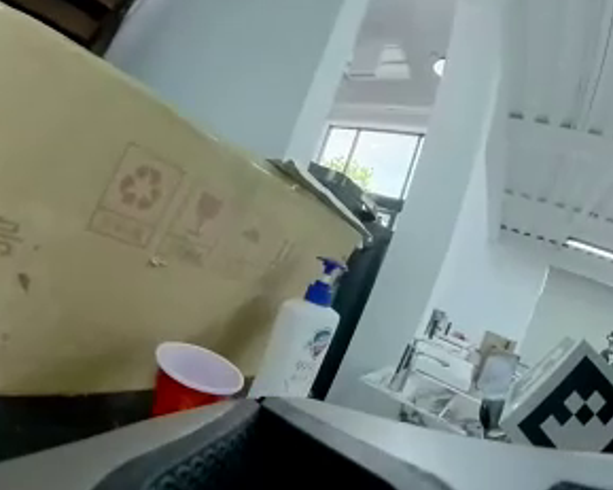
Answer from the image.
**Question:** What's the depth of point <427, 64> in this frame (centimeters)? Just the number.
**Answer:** 374.0

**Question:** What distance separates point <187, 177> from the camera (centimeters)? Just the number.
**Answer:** 23.3

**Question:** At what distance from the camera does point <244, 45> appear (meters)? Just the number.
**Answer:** 0.844

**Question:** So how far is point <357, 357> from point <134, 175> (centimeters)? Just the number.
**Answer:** 133.0

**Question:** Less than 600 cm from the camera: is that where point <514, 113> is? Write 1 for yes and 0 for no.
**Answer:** 1

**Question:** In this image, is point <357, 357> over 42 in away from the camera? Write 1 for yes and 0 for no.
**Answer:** 1

